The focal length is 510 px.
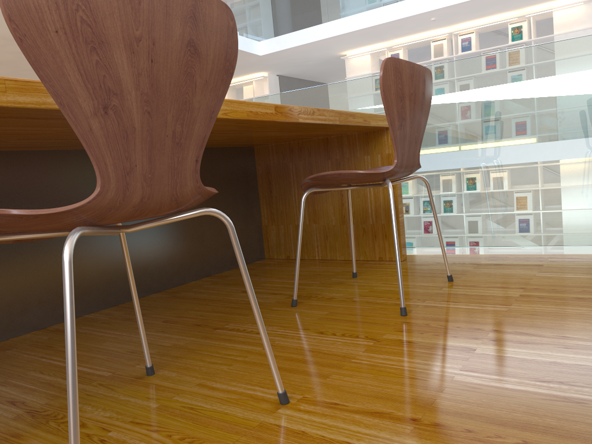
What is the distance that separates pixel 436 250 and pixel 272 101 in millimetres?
5198

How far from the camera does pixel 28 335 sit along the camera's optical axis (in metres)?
1.54

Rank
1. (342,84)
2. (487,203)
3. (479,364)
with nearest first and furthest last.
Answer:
(479,364) → (487,203) → (342,84)

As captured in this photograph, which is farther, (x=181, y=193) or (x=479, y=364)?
(x=479, y=364)

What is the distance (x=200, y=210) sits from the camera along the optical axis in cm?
84

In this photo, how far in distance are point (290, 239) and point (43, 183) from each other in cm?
115

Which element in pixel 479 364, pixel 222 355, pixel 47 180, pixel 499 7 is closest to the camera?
pixel 479 364

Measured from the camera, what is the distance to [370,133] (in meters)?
2.15

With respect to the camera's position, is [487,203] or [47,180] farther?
[487,203]

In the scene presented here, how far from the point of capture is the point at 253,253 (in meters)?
2.48

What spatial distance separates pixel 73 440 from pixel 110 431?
1.01 ft

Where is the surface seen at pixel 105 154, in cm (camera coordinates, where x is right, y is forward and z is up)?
(-25, 66, 9)

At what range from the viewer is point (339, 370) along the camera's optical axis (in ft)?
3.44

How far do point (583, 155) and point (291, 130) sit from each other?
3.56 ft

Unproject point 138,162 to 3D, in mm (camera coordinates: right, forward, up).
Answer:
(-217, 706, 82)

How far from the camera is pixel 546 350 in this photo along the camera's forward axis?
3.44ft

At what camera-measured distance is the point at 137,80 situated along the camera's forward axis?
0.68 meters

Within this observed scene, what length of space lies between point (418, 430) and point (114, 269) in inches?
53.0

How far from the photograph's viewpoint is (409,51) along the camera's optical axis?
10.3 meters

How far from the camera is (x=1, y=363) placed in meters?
1.30

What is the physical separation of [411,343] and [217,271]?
126 cm

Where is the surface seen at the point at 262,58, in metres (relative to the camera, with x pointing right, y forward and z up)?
(-0.55, 8.45, 2.69)

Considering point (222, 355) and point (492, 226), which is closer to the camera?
point (222, 355)
